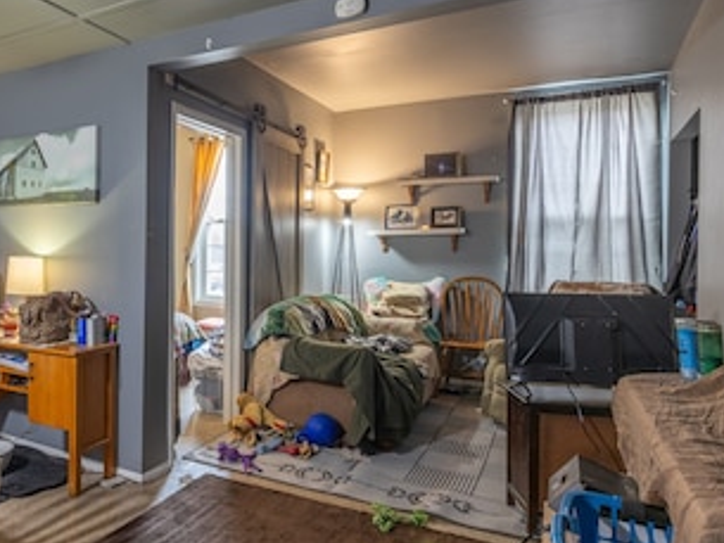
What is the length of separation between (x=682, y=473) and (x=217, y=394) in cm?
342

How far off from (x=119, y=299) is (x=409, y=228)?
3.00 m

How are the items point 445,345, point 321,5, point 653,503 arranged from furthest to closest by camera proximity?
point 445,345 > point 321,5 > point 653,503

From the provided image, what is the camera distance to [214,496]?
2.75 meters

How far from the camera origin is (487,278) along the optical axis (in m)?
5.28

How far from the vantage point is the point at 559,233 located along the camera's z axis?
202 inches

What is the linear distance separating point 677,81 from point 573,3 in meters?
1.48

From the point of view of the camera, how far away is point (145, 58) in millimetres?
2804

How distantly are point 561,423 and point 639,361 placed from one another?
0.40 meters

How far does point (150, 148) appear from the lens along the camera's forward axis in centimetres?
284

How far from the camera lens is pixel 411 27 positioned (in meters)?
3.44

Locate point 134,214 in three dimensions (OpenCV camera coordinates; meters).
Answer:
(-1.26, -0.31, 2.86)

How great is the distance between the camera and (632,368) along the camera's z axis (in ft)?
8.55

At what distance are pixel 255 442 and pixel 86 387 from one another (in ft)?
3.88

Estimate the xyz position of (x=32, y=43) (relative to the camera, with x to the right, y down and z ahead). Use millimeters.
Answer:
(-1815, -1256, 2722)

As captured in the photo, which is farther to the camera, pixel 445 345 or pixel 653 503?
pixel 445 345

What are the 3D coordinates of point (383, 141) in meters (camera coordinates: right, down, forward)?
(0.13, -1.26, 5.49)

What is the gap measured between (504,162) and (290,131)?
190 centimetres

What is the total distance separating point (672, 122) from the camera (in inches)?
181

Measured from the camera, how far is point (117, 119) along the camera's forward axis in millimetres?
2890

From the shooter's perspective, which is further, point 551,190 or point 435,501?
point 551,190

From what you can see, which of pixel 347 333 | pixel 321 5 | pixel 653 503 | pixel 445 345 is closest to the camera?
pixel 653 503

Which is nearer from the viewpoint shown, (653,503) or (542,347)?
(653,503)
